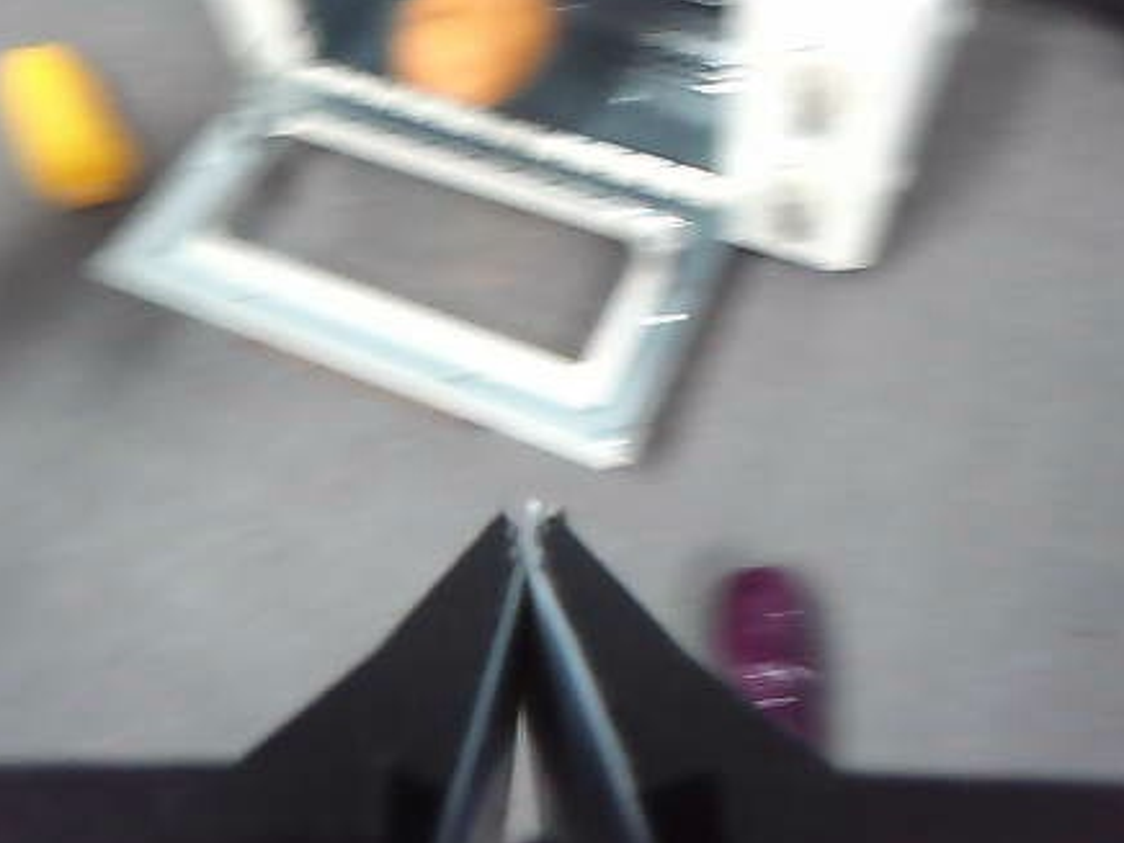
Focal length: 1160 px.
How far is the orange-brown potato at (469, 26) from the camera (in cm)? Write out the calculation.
Actual span ~ 7.8 cm
Edges: (401, 7), (550, 49)
Span in the image = sqrt((550 - 401)**2 + (49 - 7)**2) = 155 px
Depth = focal length * actual span / span in the image = 1160 * 7.8 / 155 = 58.4 cm
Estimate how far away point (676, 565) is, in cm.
54.2
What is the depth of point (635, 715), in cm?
8.6
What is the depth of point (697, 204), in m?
0.605
